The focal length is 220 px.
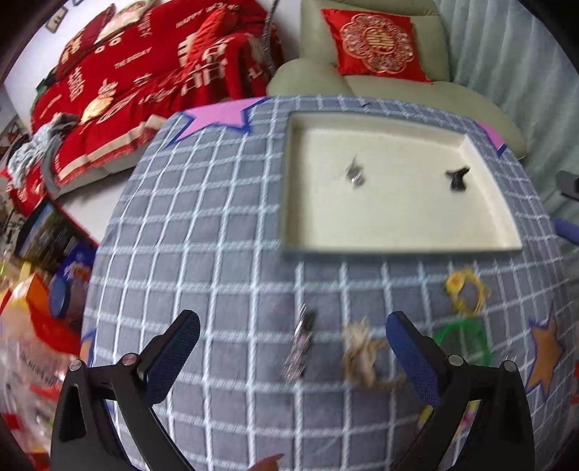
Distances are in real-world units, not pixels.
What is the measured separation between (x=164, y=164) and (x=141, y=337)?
24.5cm

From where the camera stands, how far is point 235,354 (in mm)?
166

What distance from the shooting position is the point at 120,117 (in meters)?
0.651

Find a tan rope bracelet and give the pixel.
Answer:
[359, 353]

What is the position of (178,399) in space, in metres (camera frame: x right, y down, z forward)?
(-0.102, 0.135, 0.147)

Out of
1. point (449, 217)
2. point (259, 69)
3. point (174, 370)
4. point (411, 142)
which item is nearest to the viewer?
point (174, 370)

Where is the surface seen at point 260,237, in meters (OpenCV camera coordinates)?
(-0.031, -0.010, 0.215)

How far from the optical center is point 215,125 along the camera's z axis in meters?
0.318

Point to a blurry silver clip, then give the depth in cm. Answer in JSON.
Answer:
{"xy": [301, 350], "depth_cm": 16.6}

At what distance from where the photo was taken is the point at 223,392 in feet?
0.497

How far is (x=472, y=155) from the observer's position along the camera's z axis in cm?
24.0

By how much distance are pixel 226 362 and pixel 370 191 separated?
0.220 meters

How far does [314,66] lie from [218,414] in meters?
0.865

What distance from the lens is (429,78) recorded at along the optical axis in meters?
0.611

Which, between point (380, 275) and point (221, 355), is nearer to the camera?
point (221, 355)

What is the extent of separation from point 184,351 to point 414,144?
0.354 m

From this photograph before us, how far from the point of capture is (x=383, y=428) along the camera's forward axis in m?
0.128

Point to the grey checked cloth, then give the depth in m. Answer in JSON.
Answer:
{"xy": [202, 232], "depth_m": 0.222}

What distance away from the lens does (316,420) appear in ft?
0.454

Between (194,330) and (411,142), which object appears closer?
(194,330)
